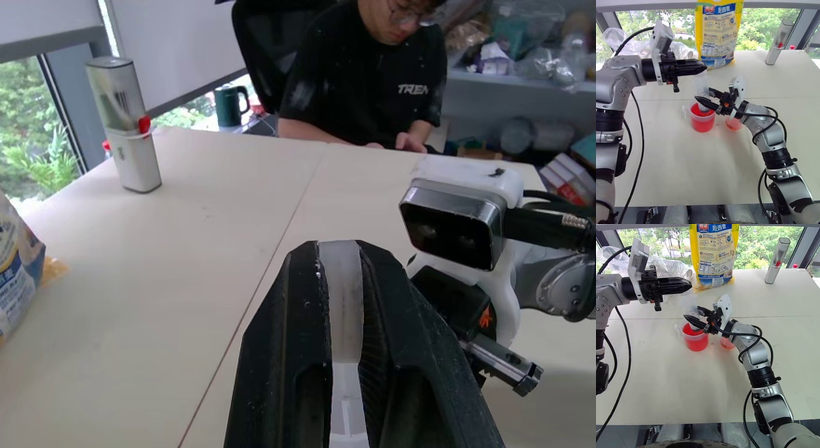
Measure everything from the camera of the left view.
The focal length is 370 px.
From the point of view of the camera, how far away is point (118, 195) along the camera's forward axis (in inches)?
22.56

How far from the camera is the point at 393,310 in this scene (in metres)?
0.069

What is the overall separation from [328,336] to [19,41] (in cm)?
96.0

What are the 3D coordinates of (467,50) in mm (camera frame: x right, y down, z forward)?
(657, -672, 1403)

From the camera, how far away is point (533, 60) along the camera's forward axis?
1321mm

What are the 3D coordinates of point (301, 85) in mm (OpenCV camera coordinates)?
(9, -359, 943)

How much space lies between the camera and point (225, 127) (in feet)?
5.250

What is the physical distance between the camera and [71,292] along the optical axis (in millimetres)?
408

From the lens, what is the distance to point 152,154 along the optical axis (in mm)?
564

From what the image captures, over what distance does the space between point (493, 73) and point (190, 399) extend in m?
1.536

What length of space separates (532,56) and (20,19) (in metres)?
1.562

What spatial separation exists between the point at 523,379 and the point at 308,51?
3.012 feet

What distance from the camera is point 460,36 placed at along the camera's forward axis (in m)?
1.384

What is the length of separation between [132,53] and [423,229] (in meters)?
1.051

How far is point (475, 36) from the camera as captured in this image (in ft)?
4.509

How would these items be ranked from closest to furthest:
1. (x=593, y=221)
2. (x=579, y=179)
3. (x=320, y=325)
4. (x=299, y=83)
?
(x=320, y=325), (x=593, y=221), (x=299, y=83), (x=579, y=179)

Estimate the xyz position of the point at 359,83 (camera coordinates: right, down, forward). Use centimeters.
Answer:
(16.1, -37.2, 96.3)

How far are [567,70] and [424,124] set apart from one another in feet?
2.094

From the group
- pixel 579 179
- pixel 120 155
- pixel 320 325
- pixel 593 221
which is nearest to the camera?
pixel 320 325

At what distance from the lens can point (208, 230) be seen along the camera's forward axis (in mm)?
503

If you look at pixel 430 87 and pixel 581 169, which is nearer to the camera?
pixel 430 87

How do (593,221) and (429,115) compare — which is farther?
(429,115)

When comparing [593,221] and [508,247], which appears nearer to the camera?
[593,221]
